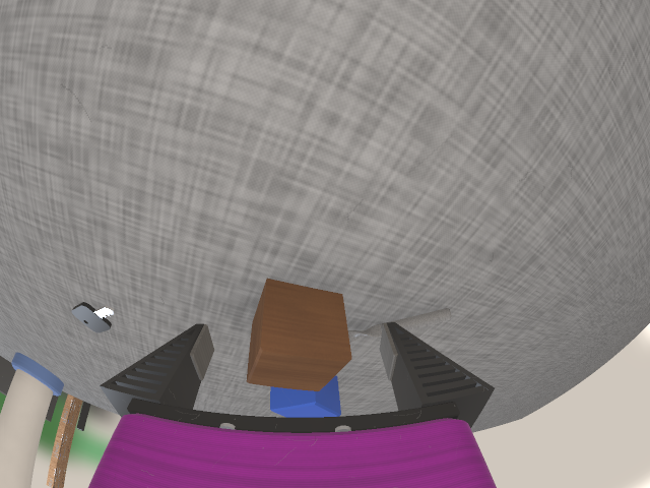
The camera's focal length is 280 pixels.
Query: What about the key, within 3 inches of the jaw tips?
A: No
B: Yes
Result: A: No
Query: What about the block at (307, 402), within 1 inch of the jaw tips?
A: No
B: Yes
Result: A: No
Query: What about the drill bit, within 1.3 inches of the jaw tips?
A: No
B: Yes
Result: A: No
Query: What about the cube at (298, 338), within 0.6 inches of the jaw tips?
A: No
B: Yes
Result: A: No
